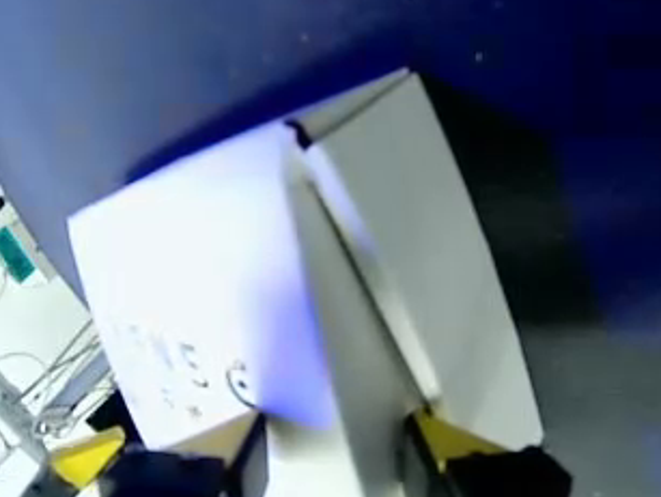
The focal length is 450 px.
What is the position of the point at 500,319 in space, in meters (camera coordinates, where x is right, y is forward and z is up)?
(0.047, 0.118, -0.020)

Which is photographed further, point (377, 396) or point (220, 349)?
point (220, 349)

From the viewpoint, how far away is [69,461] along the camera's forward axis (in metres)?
0.173

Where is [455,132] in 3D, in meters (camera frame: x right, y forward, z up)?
(0.029, 0.099, 0.027)

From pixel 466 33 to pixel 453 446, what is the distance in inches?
3.33

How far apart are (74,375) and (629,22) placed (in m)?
1.981

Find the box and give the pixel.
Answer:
[328,338]

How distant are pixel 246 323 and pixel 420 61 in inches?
2.83

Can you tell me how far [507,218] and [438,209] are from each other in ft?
0.068

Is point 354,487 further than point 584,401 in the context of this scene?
No

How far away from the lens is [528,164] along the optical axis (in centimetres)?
9.2

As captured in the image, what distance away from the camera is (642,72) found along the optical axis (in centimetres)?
6.4

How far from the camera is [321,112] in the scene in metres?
0.081

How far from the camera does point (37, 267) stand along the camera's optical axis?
2.358 m

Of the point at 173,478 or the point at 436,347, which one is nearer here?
the point at 173,478

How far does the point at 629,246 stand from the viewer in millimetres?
87

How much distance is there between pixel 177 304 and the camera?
130 millimetres

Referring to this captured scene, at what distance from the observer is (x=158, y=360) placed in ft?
0.525
